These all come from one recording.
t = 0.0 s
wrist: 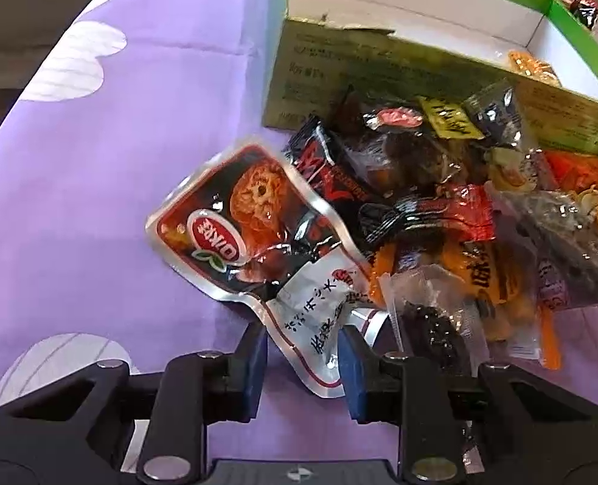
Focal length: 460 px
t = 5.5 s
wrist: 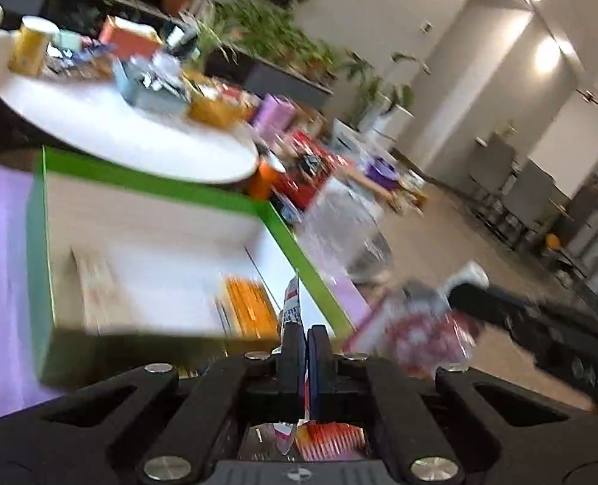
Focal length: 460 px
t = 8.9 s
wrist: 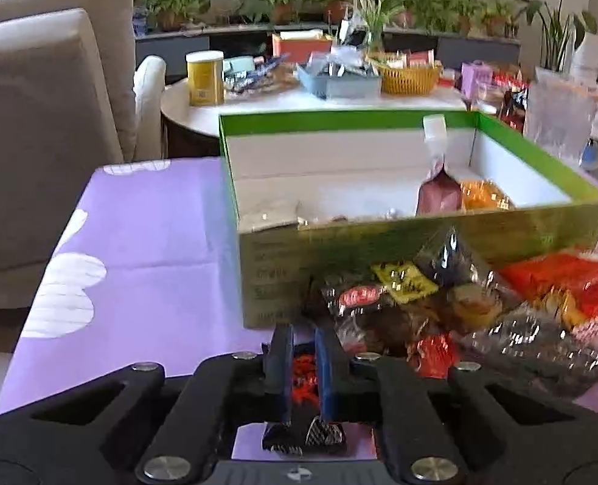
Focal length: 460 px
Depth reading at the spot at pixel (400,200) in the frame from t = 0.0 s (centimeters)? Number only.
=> 20.0
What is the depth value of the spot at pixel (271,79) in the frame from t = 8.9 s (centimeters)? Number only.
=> 112.6
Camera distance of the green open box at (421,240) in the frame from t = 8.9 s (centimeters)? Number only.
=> 26.5
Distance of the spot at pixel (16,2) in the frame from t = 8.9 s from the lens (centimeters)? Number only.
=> 46.6
